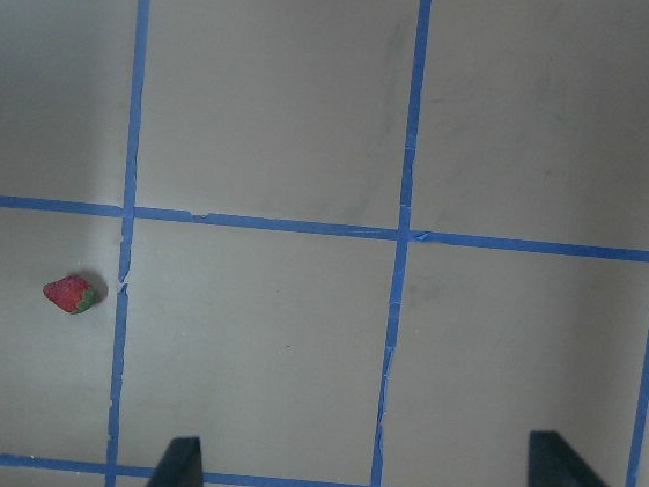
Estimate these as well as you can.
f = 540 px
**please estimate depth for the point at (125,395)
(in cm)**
approximately 48.2 cm

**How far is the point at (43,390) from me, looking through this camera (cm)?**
approximately 48.0 cm

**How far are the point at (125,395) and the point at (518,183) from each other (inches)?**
approximately 15.7 in

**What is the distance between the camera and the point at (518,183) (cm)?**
approximately 47.5 cm

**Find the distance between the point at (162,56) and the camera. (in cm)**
approximately 46.3 cm

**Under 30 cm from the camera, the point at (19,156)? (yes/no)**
no

